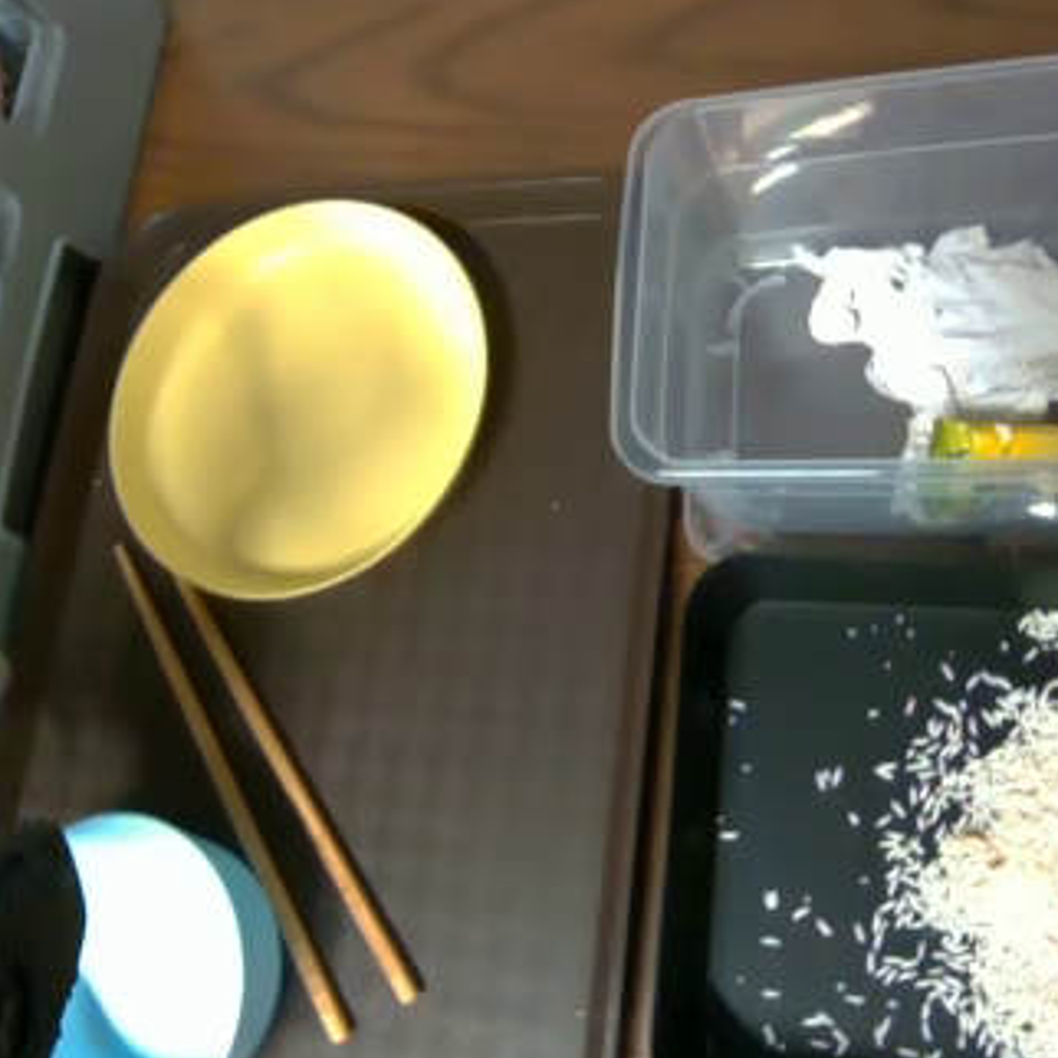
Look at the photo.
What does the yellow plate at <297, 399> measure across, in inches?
7.4in

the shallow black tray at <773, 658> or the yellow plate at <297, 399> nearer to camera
the shallow black tray

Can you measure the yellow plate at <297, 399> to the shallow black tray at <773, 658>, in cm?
24.4cm

